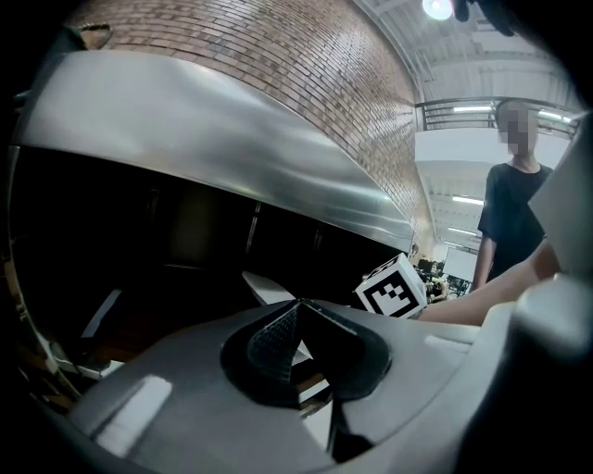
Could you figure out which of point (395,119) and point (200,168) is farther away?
It would be point (395,119).
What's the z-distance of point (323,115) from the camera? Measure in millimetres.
The depth is 677 mm.
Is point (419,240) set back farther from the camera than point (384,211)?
yes
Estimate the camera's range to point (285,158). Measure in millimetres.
Somewhere near 99 mm.
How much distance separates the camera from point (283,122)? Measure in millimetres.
Close to 90 mm.
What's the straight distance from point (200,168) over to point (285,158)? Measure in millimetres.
Roughly 60 mm.
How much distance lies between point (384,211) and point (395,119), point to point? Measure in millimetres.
My estimate is 2024 mm.
